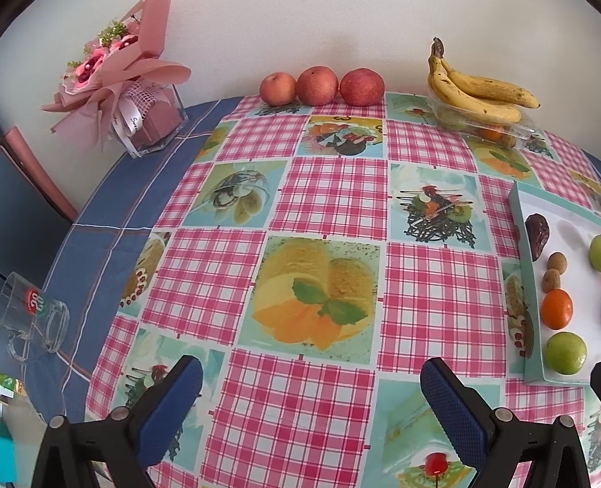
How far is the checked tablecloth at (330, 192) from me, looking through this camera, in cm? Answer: It's about 29.6 cm away.
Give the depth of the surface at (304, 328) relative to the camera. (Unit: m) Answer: 0.211 m from the camera.
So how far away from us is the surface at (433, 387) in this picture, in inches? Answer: Somewhere near 3.3 in.
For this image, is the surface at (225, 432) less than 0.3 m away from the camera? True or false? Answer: True.
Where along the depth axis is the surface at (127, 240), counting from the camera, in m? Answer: Looks like 0.317 m.
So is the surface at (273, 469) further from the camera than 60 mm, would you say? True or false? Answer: True.
